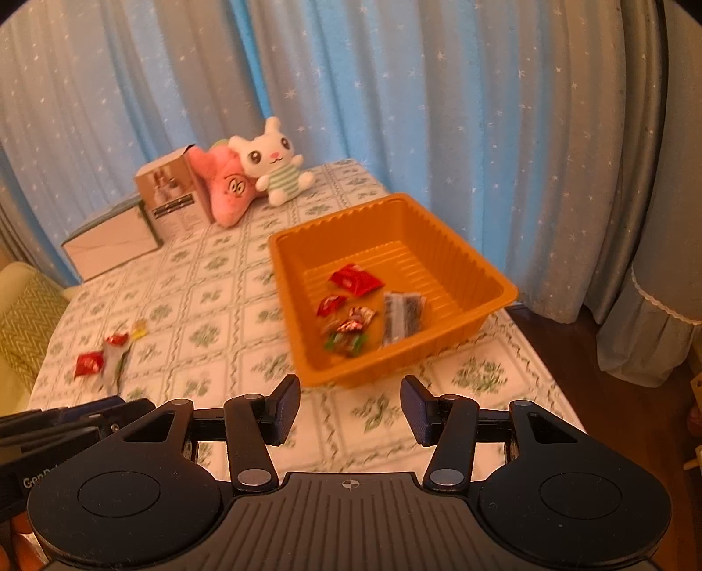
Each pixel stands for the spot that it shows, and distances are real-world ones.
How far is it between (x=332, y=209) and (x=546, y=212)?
809mm

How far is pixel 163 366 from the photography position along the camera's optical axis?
39.5cm

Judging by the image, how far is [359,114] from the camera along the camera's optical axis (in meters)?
0.800

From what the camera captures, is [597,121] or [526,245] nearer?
[597,121]

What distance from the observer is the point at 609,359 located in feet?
3.195

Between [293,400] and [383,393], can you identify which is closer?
[293,400]

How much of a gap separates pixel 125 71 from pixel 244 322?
0.966 m

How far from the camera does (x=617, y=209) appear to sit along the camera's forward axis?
2.646ft

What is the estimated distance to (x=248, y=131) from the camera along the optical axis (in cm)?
75.0

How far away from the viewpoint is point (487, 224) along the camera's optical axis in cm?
101.7

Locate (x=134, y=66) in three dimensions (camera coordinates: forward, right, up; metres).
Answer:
(0.635, -0.656, 0.720)

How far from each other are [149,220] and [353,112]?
1.963 feet

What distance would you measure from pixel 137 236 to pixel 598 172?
130.0 centimetres

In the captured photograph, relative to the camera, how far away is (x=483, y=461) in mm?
239

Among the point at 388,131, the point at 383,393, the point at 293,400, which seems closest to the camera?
the point at 293,400

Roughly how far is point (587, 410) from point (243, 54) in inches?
60.84

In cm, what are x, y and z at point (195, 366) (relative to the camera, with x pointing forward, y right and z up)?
(38.7, -20.0, -8.0)

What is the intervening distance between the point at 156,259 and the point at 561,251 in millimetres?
1256

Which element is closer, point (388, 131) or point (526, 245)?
point (388, 131)

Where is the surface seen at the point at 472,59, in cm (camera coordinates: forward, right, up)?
(63.4, 31.7, 63.2)

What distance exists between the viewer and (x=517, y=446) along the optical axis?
0.214 feet

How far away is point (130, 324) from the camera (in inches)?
19.09

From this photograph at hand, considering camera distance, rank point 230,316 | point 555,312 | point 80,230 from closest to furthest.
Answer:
point 230,316, point 80,230, point 555,312
